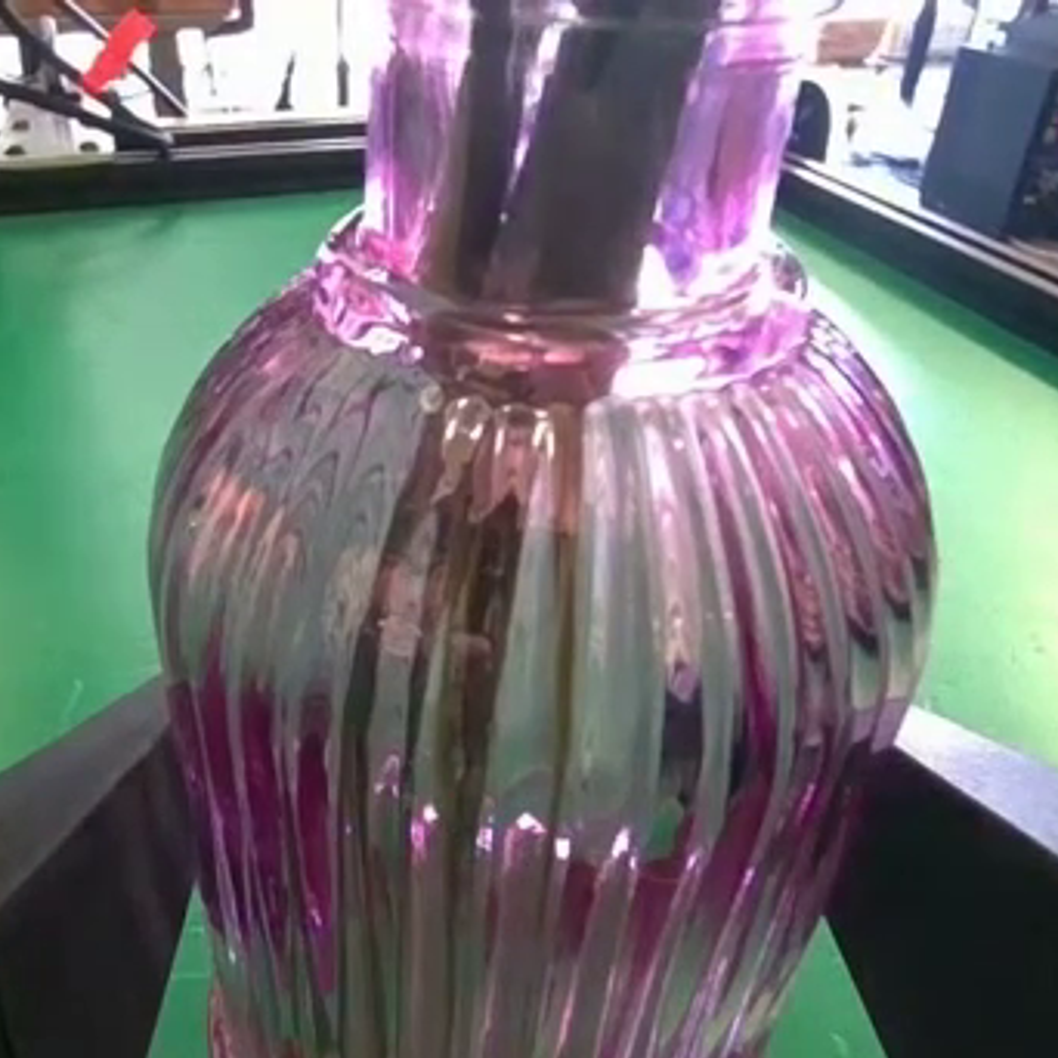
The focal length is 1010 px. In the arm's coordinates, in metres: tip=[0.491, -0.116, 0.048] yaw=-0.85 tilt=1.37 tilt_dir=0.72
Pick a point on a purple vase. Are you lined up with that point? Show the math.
Purple vase: pixel (539, 589)
Where the gripper would land if it went straight down: (493, 1006)
Error right in the image ~ -0.004 m
Error up in the image ~ -0.029 m, after correcting for the viewing angle (in raw pixels, the point is above the landing spot)
Image right, in the arm's axes = (cos(yaw), sin(yaw)) = (cos(-0.85), sin(-0.85)) = (0.660, -0.751)
Image up, in the arm's axes = (-sin(yaw), cos(yaw)) = (0.751, 0.660)
Move = error right * image right + error up * image up = -0.004 * (0.660, -0.751) + (-0.029) * (0.751, 0.660) = (-0.024, -0.016) m
Target = tip + move = (0.491, -0.116) + (-0.024, -0.016) = (0.467, -0.132) m
Distance to move = sqrt((-0.024)**2 + (-0.016)**2) = 0.029 m
Lined up (within 0.02 m)? 0.029 >= 0.02, so no
